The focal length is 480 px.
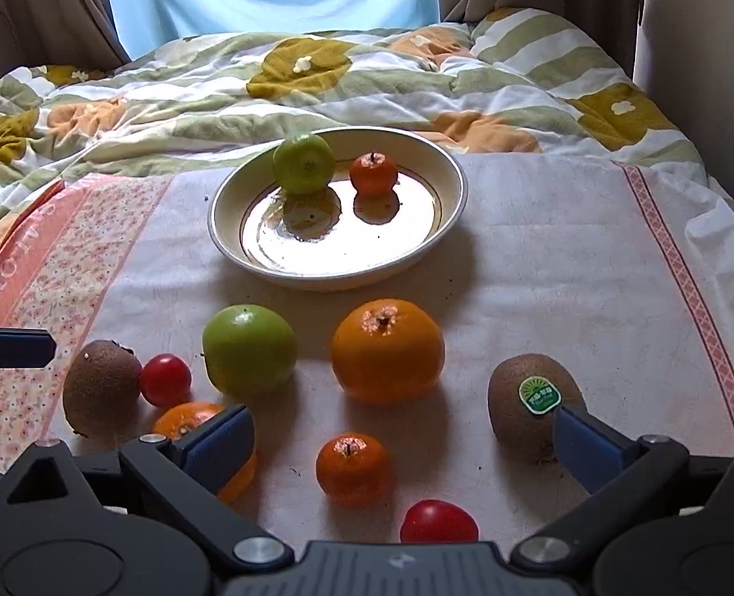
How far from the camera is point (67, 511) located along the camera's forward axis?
59 millimetres

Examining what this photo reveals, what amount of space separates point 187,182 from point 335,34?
1.021 meters

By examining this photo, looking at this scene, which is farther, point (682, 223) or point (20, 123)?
point (20, 123)

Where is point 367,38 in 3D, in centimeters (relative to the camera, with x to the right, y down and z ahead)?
(-0.8, -72.5, 121.9)

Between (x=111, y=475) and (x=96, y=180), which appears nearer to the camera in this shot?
(x=111, y=475)

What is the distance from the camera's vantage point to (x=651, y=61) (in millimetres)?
1118

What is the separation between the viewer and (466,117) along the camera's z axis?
2.753 ft

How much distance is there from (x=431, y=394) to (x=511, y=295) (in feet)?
0.314

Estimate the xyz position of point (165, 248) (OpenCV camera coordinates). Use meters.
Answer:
(-0.176, -0.043, 0.396)

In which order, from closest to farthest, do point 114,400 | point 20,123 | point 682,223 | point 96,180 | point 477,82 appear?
point 114,400, point 682,223, point 96,180, point 477,82, point 20,123

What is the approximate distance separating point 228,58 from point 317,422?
45.65 inches

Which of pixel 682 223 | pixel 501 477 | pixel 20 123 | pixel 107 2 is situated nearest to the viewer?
pixel 501 477

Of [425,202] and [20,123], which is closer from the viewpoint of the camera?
[425,202]

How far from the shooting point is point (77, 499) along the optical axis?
0.209 feet

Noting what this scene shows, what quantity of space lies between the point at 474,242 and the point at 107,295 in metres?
0.300

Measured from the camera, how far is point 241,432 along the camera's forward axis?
0.409ft

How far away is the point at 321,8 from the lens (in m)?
1.409

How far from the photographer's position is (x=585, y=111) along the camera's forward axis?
856 millimetres

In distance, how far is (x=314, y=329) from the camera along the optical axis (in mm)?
319

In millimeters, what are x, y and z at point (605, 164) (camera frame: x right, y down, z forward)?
(230, -130, 419)

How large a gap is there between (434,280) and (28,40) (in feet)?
6.022

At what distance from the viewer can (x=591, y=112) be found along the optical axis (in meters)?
0.857

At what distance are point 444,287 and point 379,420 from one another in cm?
11.1
